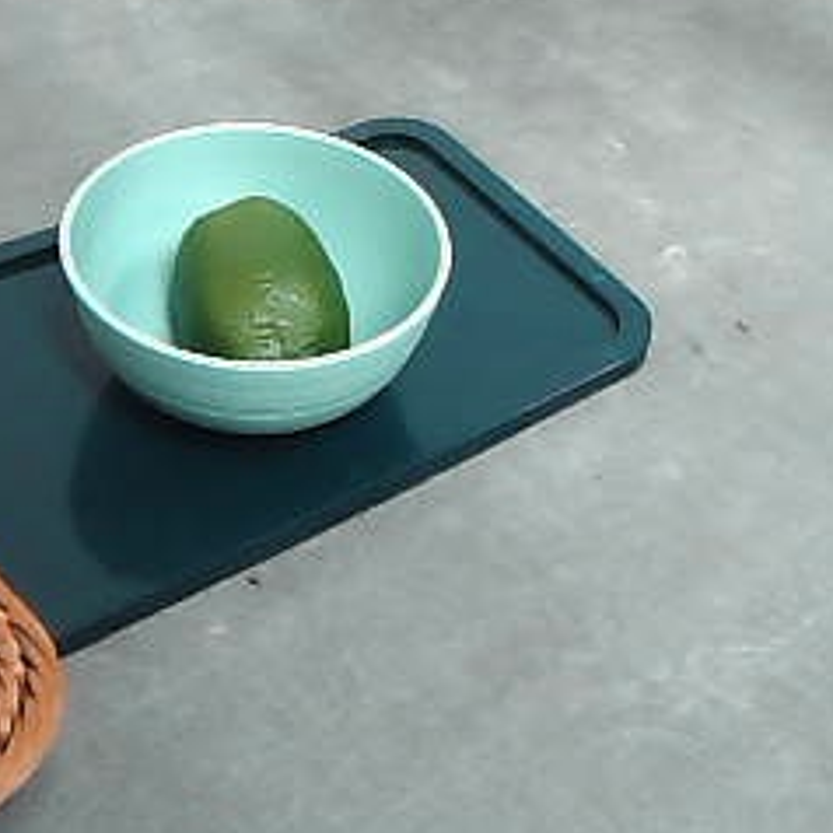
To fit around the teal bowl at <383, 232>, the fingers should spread 0.12 m.
